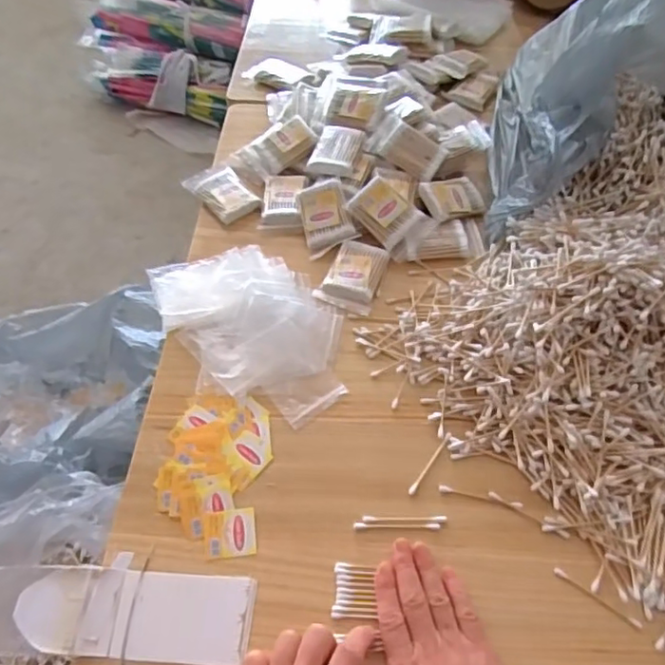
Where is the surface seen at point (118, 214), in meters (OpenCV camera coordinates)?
(-0.502, -0.277, 1.376)

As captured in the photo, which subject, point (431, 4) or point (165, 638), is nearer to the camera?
point (165, 638)

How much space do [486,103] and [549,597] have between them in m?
0.616

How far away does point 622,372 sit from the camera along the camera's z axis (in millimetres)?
509

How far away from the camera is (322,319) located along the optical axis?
0.591 metres

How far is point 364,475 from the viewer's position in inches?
20.07

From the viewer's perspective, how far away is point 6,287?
1.291 m

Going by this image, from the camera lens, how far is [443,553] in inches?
18.35

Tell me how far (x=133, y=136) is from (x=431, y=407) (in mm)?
1354

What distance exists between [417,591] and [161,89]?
148.4 cm

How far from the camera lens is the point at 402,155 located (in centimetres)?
67.8

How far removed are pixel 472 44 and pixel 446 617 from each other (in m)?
0.805

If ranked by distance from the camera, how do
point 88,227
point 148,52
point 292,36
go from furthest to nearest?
point 148,52
point 88,227
point 292,36

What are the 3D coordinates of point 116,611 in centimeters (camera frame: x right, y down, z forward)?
(-16.5, 21.3, 44.9)

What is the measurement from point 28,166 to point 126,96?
1.059 feet

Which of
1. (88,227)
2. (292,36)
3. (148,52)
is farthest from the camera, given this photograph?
(148,52)

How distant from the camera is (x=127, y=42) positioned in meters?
1.576

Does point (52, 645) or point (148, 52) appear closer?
point (52, 645)

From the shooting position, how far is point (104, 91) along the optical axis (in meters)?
1.633

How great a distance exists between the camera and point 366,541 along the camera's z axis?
0.478 metres

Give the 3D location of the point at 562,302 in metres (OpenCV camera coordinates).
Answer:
(0.207, -0.027, 0.527)

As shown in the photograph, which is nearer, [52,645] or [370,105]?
[52,645]

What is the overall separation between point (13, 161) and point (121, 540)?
1362 mm
